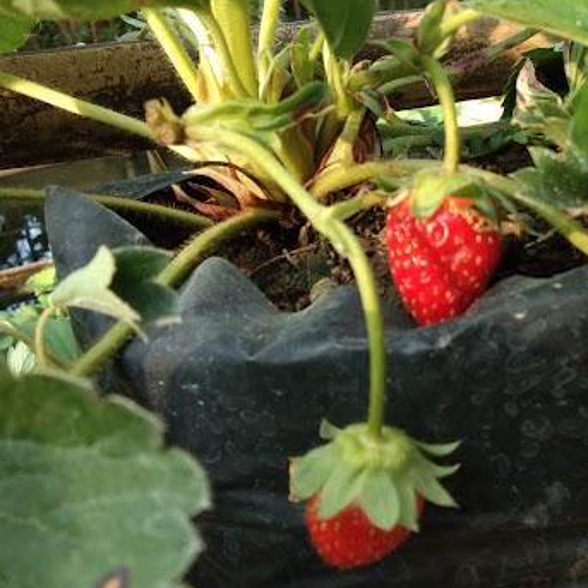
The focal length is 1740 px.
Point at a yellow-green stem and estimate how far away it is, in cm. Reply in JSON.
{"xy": [482, 175], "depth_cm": 39.8}
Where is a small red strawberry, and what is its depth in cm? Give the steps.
Location: (367, 491)
Endpoints: (306, 523), (455, 443)
Apparent size = sqrt((455 - 306)^2 + (523 - 443)^2) = 169 px
True size: about 3.4 cm
Depth = focal length * true size / apparent size = 1740 * 3.4 / 169 = 35.0 cm
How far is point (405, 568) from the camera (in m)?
0.386
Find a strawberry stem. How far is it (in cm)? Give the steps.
Location: (342, 249)
Endpoints: (222, 126), (383, 427)
Apparent size = sqrt((383 - 222)^2 + (427 - 126)^2) = 341 px
True size: about 7.3 cm
Depth = focal length * true size / apparent size = 1740 * 7.3 / 341 = 37.2 cm
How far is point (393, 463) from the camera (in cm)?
34.7
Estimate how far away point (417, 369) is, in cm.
36.0
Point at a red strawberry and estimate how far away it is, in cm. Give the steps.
Location: (441, 256)
Endpoints: (438, 321), (443, 199)
Apparent size = sqrt((443 - 438)^2 + (321 - 199)^2) = 122 px
True size: about 2.6 cm
Depth = focal length * true size / apparent size = 1740 * 2.6 / 122 = 37.1 cm
